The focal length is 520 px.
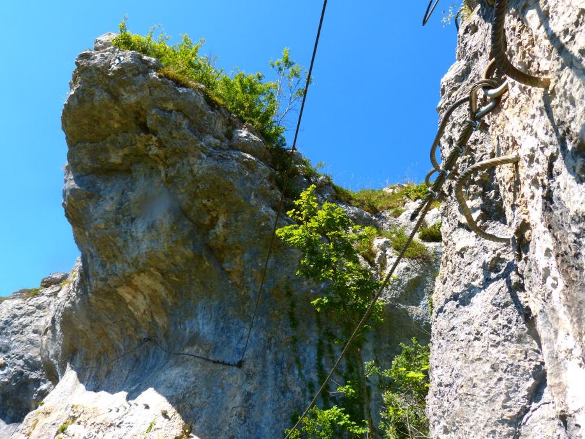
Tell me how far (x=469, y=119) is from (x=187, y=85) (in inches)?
382

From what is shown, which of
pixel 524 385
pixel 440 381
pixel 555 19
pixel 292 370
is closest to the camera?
pixel 555 19

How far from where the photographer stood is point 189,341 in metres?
12.1

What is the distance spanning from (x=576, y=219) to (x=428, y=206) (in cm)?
161

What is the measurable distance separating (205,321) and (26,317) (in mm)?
11124

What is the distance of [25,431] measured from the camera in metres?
13.7

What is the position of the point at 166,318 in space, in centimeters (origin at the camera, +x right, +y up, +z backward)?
(-317, -248, -1295)

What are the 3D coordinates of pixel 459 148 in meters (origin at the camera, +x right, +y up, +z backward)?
(1.48, 0.63, -4.63)

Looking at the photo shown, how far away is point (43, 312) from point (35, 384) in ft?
9.28

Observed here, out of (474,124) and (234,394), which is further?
(234,394)

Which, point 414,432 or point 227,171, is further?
point 227,171

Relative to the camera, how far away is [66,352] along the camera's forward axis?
15.7 metres

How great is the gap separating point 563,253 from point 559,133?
833 mm

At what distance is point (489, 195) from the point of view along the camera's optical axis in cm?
580

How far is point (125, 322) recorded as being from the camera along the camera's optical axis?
45.6 feet

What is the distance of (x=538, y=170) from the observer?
13.3 ft

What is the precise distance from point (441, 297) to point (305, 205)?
479cm

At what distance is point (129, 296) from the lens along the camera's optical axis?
13.3 m

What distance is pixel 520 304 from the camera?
16.2ft

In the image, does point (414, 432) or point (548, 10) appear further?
point (414, 432)

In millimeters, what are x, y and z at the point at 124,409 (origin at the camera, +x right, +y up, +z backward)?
(-3803, -4315, -11649)

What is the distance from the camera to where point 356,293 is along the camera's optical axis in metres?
9.60

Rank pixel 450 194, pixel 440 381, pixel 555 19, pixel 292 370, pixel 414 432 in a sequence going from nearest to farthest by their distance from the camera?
pixel 555 19 < pixel 440 381 < pixel 450 194 < pixel 414 432 < pixel 292 370
